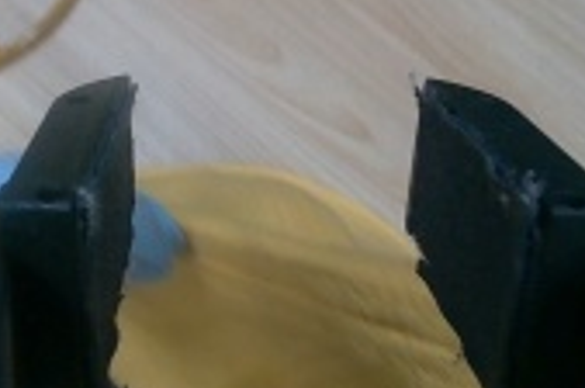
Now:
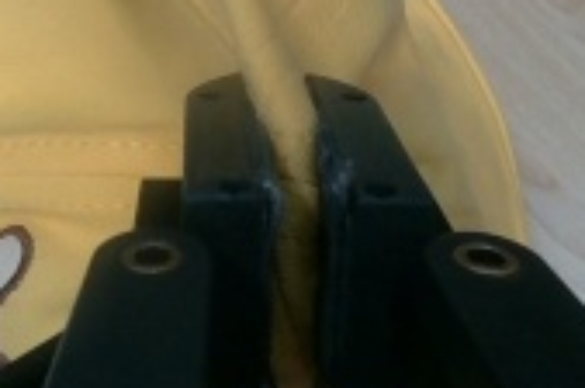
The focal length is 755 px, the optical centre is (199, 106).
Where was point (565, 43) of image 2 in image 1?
hidden
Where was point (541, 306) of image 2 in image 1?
on the gripper
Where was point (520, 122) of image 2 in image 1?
hidden
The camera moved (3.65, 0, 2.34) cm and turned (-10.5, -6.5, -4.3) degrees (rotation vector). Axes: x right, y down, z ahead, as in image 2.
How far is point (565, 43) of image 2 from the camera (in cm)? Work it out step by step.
In image 1: hidden, so can't triangulate
Depth by eye ≈ 27.4 cm
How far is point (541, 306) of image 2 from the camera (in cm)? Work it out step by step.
In image 1: it moves with the camera, so can't triangulate
Depth by eye ≈ 6.5 cm
